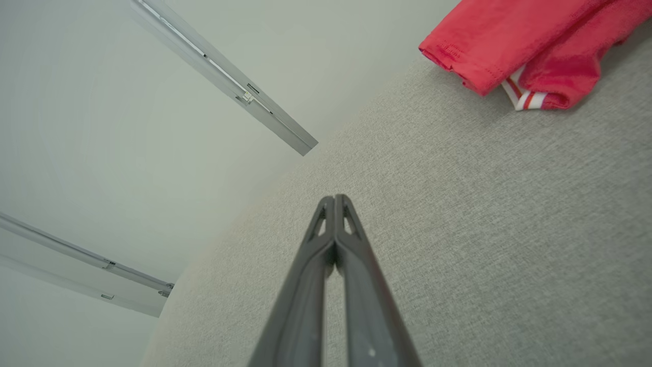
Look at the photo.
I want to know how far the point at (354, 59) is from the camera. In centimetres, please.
64.5 centimetres

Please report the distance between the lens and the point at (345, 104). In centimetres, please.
71.4 centimetres

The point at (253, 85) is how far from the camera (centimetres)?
67.4 centimetres

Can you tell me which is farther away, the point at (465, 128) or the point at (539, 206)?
The point at (465, 128)

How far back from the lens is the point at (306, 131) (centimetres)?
75.9 centimetres

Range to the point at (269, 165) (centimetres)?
82.4 centimetres

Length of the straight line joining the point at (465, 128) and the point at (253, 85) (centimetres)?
59.8 centimetres

